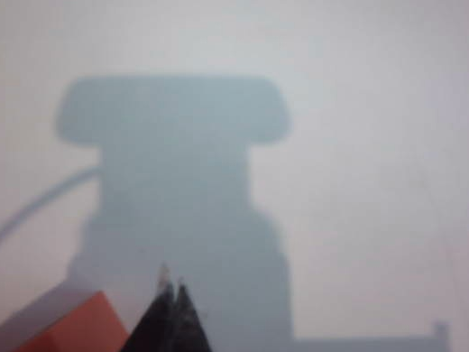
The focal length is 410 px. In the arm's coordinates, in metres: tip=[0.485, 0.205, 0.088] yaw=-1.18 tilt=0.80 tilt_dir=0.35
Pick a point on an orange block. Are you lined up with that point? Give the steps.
Orange block: pixel (94, 324)
Where the gripper would land if lowered vertically: (182, 275)
Error right in the image ≈ -0.027 m
Error up in the image ≈ -0.014 m
Image right, in the arm's axes = (cos(yaw), sin(yaw)) = (cos(-1.18), sin(-1.18)) = (0.381, -0.925)
Image up, in the arm's axes = (-sin(yaw), cos(yaw)) = (0.925, 0.381)
Move = error right × image right + error up × image up = -0.027 × (0.381, -0.925) + (-0.014) × (0.925, 0.381) = (-0.023, 0.020) m
Target = tip + move = (0.485, 0.205) + (-0.023, 0.020) = (0.462, 0.225) m
Length of the move = √((-0.023)² + 0.020²) = 0.030 m
Lined up (within 0.02 m)? 0.030 ≥ 0.02, so no
